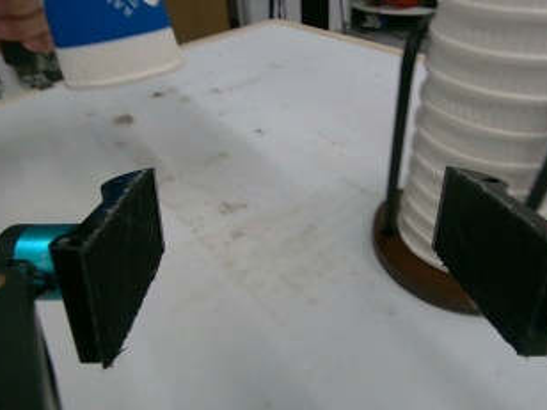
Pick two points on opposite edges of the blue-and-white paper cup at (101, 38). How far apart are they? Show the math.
Actual size: about 6.4 cm
Endpoints: (56, 45), (168, 28)
Apparent size = sqrt((168 - 56)^2 + (45 - 28)^2) = 113 px
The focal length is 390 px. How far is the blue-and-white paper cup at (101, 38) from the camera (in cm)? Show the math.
Depth = focal length * actual size / apparent size = 390 * 6.4 / 113 = 22.1 cm
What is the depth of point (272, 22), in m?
0.668
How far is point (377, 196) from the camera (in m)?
0.281
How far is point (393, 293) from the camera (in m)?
0.215
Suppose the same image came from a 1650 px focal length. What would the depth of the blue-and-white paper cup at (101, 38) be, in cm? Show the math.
Depth = focal length * actual size / apparent size = 1650 * 6.4 / 113 = 93.5 cm
